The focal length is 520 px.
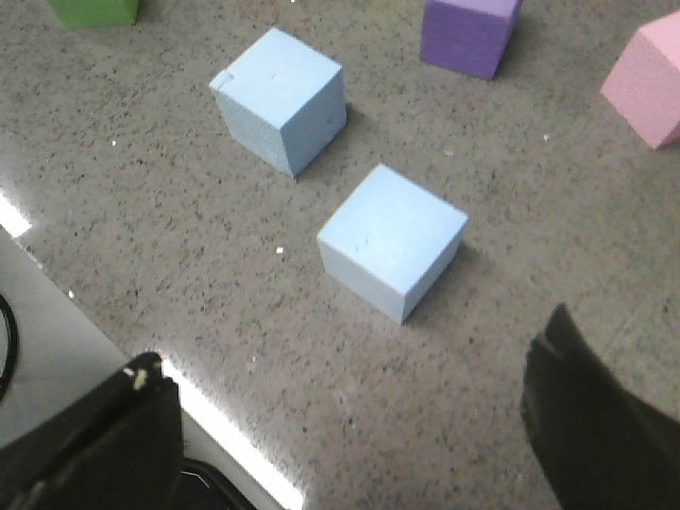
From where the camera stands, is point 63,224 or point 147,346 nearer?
point 147,346

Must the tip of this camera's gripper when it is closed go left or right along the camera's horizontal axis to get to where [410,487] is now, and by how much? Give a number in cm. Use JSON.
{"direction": "right", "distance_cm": 3.7}

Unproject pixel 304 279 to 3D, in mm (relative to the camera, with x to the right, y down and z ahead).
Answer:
(-21, 24, 333)

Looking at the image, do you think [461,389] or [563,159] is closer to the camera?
[461,389]

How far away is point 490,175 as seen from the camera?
1.173 feet

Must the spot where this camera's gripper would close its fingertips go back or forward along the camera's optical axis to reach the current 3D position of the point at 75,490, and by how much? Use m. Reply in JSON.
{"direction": "back", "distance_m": 0.039}

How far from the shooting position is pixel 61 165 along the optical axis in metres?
0.380

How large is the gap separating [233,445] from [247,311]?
3.05 inches

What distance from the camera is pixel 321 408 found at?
0.985 ft

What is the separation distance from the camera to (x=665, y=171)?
352 mm

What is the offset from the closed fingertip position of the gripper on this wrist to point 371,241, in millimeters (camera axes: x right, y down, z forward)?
(15, -32, 161)

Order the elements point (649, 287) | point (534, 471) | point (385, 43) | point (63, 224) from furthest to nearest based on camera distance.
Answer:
point (385, 43)
point (63, 224)
point (649, 287)
point (534, 471)

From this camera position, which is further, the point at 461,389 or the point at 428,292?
the point at 428,292

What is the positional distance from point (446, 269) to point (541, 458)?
0.226 metres

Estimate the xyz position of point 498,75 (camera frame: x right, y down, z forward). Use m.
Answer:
(0.121, -0.124, 0.393)

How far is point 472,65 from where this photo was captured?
382mm

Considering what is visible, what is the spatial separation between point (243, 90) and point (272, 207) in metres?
0.078

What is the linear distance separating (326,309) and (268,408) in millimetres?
67

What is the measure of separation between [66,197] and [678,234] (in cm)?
40.6

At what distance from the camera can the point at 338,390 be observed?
0.304m

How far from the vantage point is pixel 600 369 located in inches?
3.77

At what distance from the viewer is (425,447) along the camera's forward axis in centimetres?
28.9

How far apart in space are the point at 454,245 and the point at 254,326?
130mm

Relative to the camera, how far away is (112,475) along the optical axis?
8.8 centimetres

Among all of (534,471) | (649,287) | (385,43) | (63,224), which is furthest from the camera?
(385,43)

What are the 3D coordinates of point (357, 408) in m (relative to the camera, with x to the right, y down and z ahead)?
(0.012, 0.095, 0.299)

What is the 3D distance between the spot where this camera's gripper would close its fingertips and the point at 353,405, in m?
0.194
